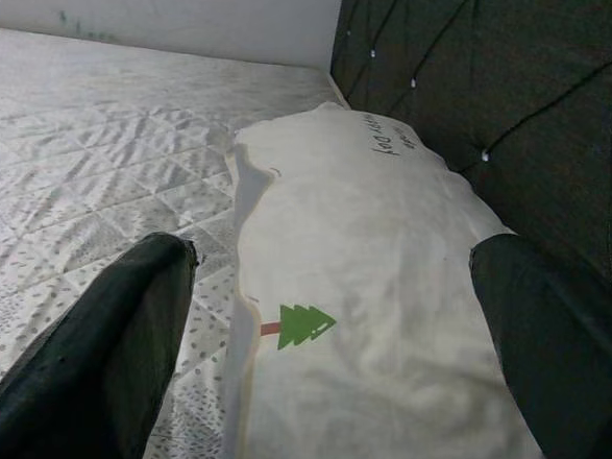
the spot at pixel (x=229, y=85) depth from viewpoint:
113.3 centimetres
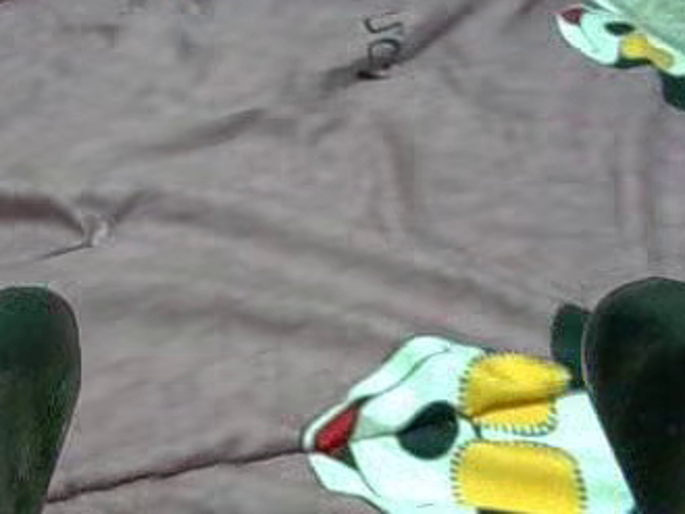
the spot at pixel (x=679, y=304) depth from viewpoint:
9.1 centimetres
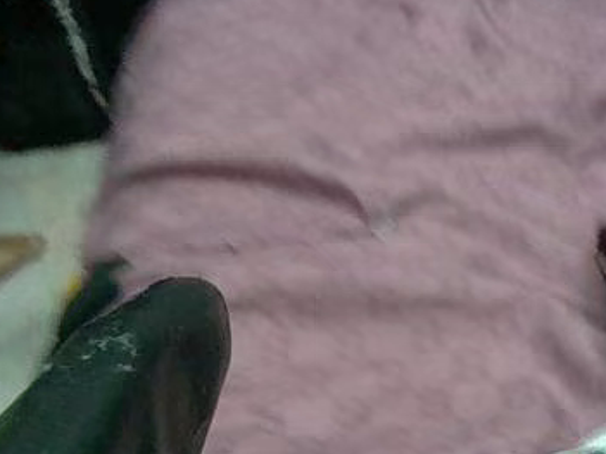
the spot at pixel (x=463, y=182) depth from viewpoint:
35.4 centimetres
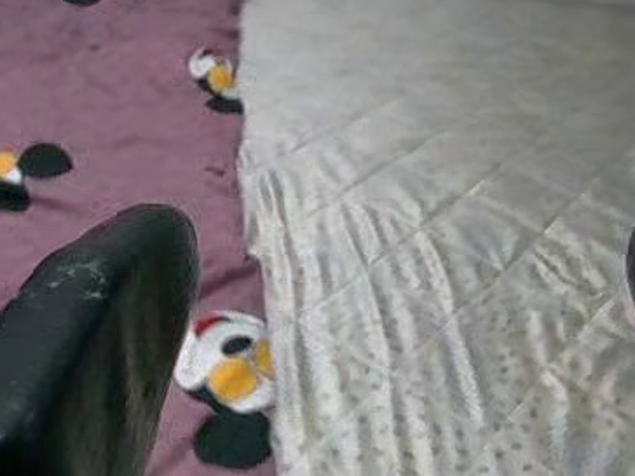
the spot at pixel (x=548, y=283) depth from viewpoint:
67.7 centimetres
